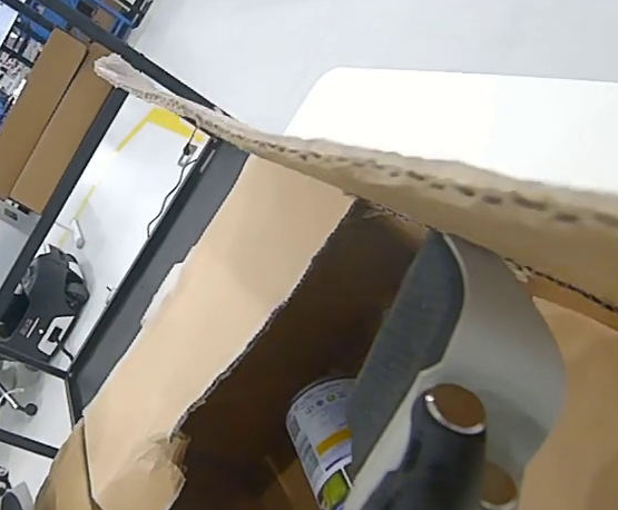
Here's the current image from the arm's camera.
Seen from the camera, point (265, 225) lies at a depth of 29.6 centimetres.
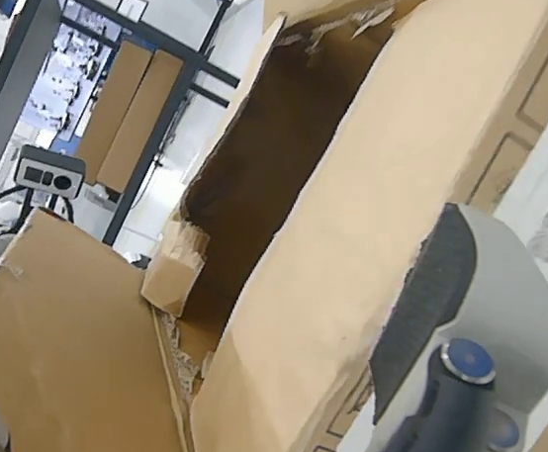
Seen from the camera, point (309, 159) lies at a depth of 39.4 centimetres.
